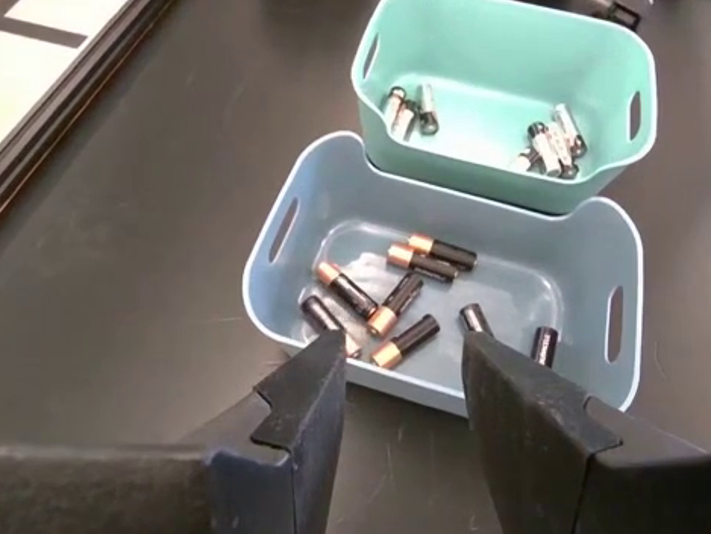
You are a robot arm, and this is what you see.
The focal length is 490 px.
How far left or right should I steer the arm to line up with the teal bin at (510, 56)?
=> My estimate is 0.112 m to the right.
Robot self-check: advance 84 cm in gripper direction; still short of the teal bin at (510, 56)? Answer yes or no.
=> No.
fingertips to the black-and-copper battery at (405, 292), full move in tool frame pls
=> It's 0.018 m to the right, 0.067 m down and 0.203 m forward.
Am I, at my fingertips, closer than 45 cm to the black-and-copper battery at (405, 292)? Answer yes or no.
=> Yes.
